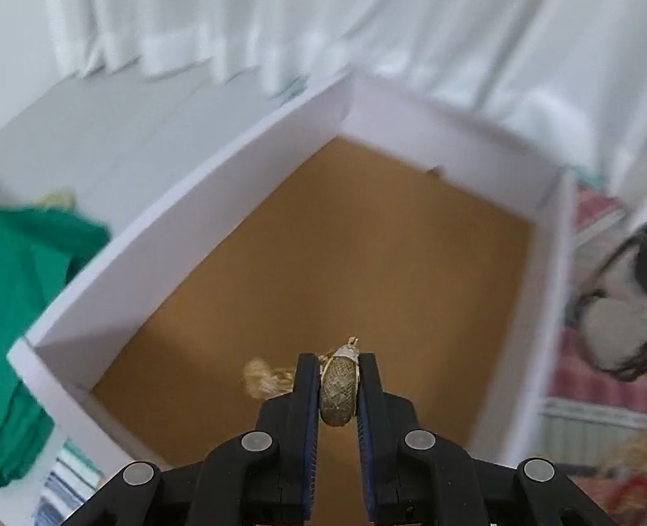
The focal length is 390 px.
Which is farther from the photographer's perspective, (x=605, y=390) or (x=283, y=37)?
(x=283, y=37)

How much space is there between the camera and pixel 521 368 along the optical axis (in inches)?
9.40

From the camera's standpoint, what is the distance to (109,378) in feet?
0.925

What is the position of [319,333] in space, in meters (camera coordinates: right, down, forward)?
(-0.004, 0.060, 0.327)

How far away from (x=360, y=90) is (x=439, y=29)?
0.155 m

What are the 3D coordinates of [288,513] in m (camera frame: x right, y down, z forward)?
(-0.007, 0.049, 0.065)

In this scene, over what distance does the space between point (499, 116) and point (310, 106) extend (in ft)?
1.061

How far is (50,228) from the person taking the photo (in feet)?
1.189

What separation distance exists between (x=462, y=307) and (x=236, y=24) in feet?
1.776

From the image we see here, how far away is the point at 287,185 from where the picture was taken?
0.437 m

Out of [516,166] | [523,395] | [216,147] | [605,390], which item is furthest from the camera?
[216,147]

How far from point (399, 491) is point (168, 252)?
11.21 inches

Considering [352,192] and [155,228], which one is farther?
[352,192]

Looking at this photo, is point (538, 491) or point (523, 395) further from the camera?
point (523, 395)

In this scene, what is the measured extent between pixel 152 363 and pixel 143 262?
0.086 m

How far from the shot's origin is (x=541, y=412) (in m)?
0.293

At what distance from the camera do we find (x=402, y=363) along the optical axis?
315mm

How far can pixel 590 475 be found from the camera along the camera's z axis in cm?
25.2

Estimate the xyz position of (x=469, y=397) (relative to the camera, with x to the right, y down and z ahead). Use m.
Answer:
(0.124, 0.114, 0.300)

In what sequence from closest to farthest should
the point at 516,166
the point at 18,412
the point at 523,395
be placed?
the point at 523,395, the point at 18,412, the point at 516,166

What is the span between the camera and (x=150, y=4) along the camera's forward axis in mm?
512

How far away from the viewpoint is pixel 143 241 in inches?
10.61

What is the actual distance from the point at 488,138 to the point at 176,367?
0.403 metres
